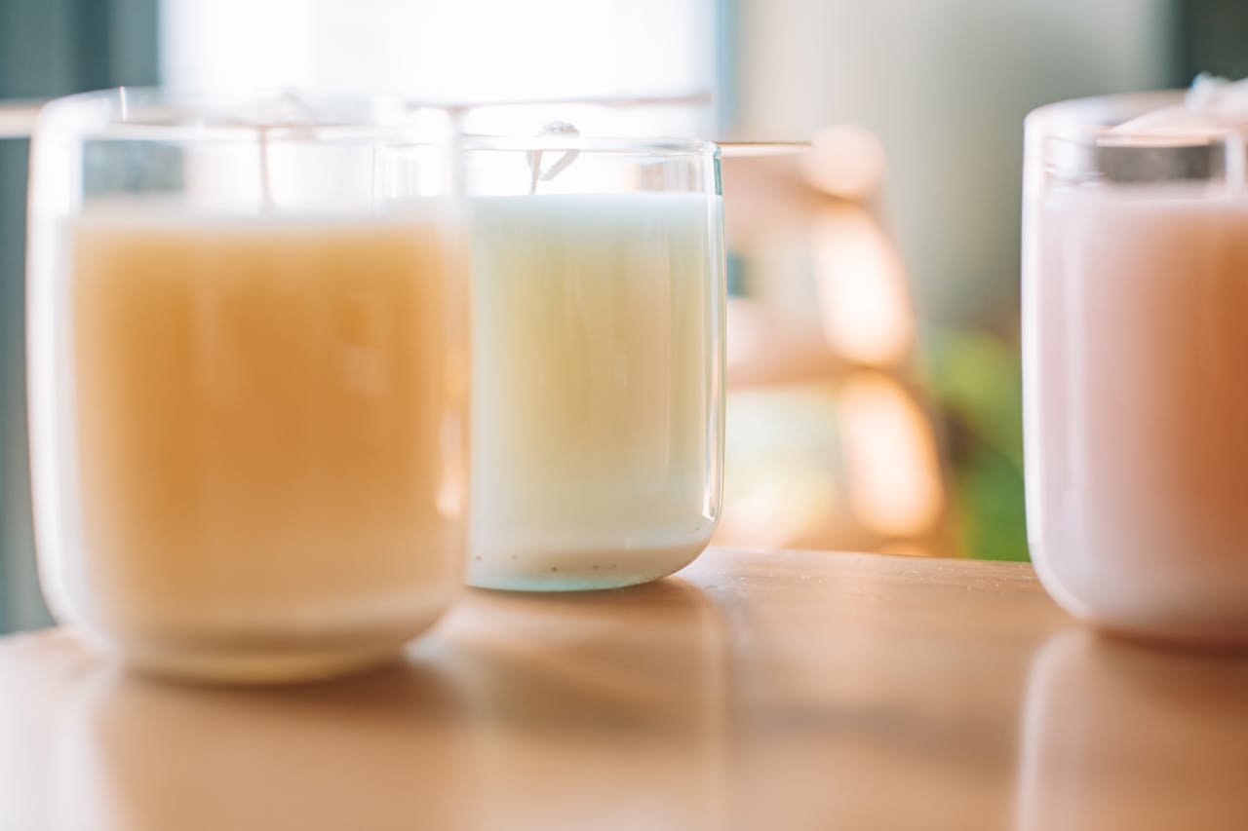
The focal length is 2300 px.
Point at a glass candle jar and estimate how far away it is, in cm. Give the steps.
Pixel: (248, 379)
Edges: (222, 105), (272, 679)
Apparent size = √((272 − 222)² + (679 − 105)²) = 576 px
Real size ≈ 9.6 cm
Depth = focal length × real size / apparent size = 2300 × 9.6 / 576 = 38.3 cm
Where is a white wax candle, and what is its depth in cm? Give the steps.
Pixel: (592, 388)
Edges: (580, 586), (606, 198)
Apparent size = √((606 − 580)² + (586 − 198)²) = 389 px
Real size ≈ 7.9 cm
Depth = focal length × real size / apparent size = 2300 × 7.9 / 389 = 46.7 cm
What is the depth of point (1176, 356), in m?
0.405
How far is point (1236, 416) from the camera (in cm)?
40.3
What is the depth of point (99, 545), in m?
0.388
